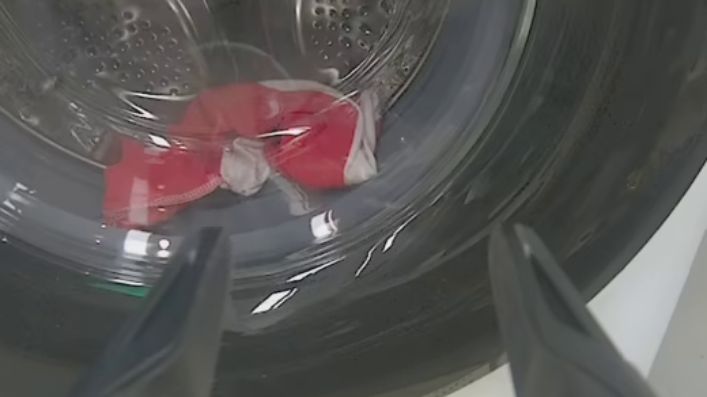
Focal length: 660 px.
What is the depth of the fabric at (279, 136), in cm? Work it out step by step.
Real size ≈ 15.4 cm
Endpoints: (106, 172), (375, 117)
Size in pixels = √((375 - 106)² + (172 - 117)²) = 275 px
Depth = focal length × real size / size in pixels = 660 × 15.4 / 275 = 37.0 cm
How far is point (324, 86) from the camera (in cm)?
38.6
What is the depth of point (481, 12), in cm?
32.5
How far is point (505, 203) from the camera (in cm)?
32.3
